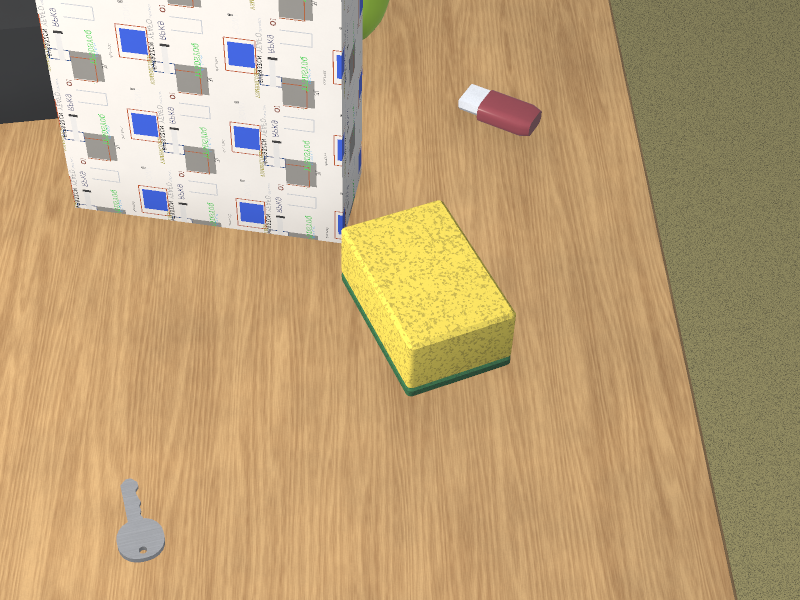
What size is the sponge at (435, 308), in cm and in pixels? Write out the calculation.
Real size ≈ 10.0 cm
Endpoints: (383, 216), (473, 375)
Size in the image = √((473 - 383)² + (375 - 216)²) = 183 px
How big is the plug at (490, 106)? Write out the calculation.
Real size ≈ 5.1 cm
Endpoints: (461, 96), (537, 124)
Size in the image = √((537 - 461)² + (124 - 96)²) = 81 px
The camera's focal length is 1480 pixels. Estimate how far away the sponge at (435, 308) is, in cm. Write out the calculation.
Depth = focal length × real size / size in the image = 1480 × 10.0 / 183 = 80.9 cm
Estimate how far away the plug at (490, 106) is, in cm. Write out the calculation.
Depth = focal length × real size / size in the image = 1480 × 5.1 / 81 = 93.2 cm
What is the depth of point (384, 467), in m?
0.74
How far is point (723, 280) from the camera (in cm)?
206.7
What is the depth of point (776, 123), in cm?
229.4
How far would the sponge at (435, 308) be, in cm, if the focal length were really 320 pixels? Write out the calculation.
Depth = focal length × real size / size in the image = 320 × 10.0 / 183 = 17.5 cm
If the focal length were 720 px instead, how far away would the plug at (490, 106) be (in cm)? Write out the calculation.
Depth = focal length × real size / size in the image = 720 × 5.1 / 81 = 45.3 cm
